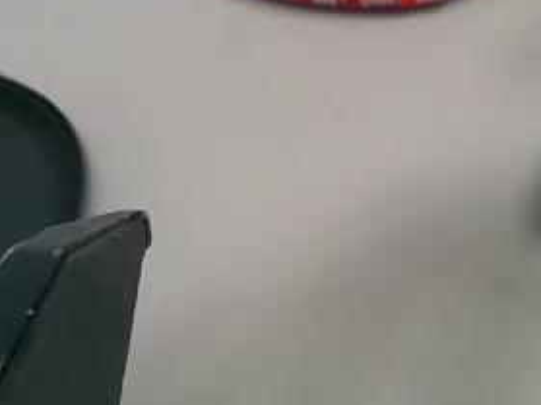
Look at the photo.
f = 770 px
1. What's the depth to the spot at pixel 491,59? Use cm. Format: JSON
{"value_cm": 30.3}
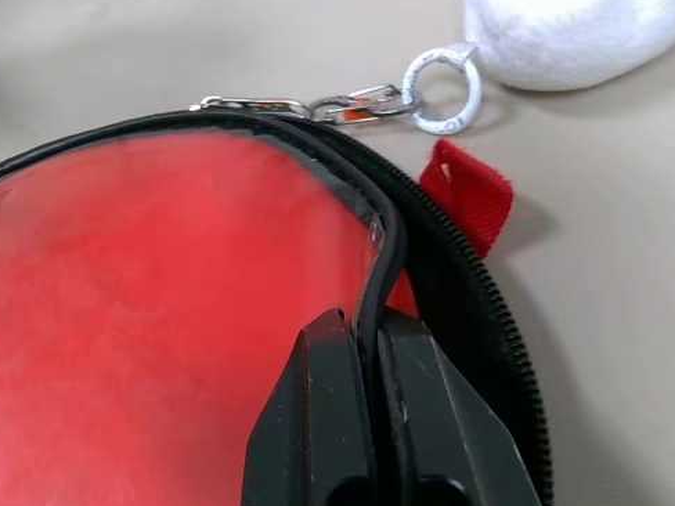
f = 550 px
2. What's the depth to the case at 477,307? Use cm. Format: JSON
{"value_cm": 10.0}
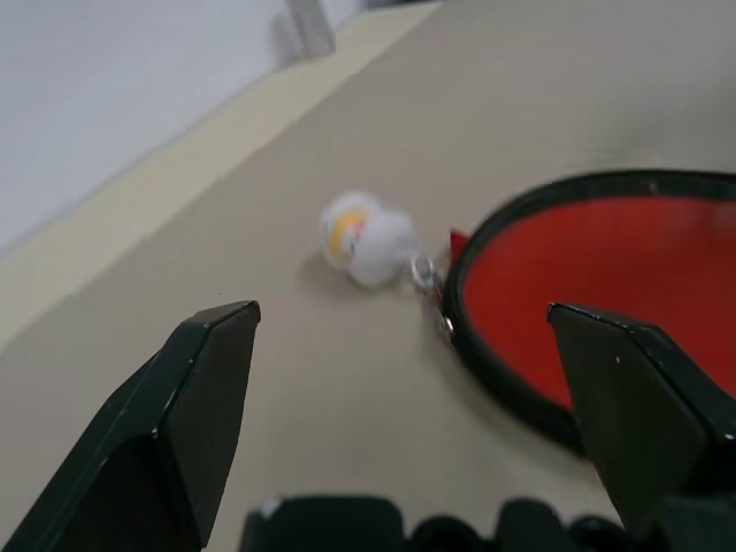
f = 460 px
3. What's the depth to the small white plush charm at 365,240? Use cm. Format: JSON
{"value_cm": 25.5}
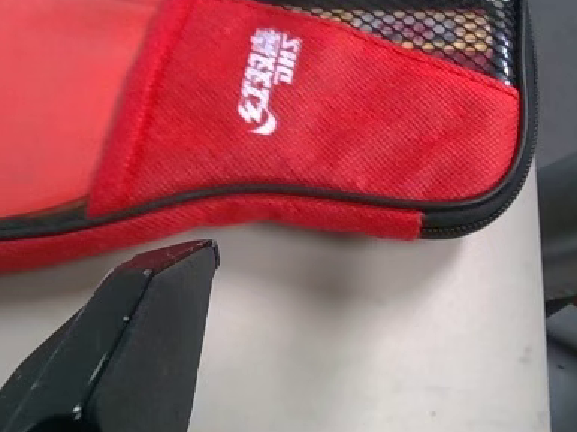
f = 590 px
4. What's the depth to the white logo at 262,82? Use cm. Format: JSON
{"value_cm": 18.2}
